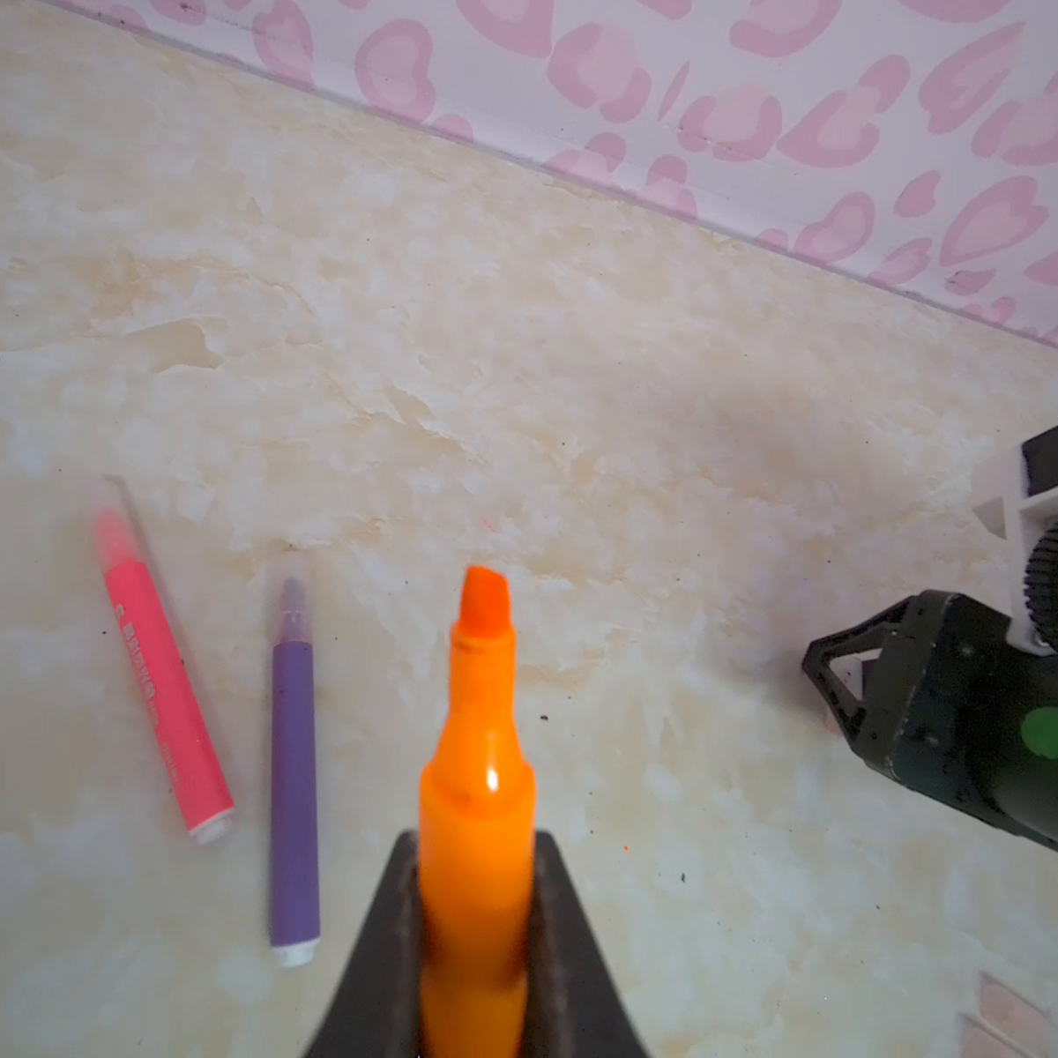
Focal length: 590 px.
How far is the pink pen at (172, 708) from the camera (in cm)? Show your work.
Real size ≈ 13.8 cm
Opposite edges: (94, 488), (217, 836)
Size in pixels = √((217 - 94)² + (836 - 488)²) = 369 px
Distance from the camera = focal length × real size / size in pixels = 590 × 13.8 / 369 = 22.1 cm
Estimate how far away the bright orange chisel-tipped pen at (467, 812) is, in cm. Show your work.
Real size ≈ 1.4 cm
Opposite edges: (420, 811), (533, 815)
Size in pixels = √((533 - 420)² + (815 - 811)²) = 113 px
Distance from the camera = focal length × real size / size in pixels = 590 × 1.4 / 113 = 7.3 cm
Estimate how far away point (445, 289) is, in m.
0.35
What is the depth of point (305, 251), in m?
0.33
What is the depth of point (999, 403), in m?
0.48
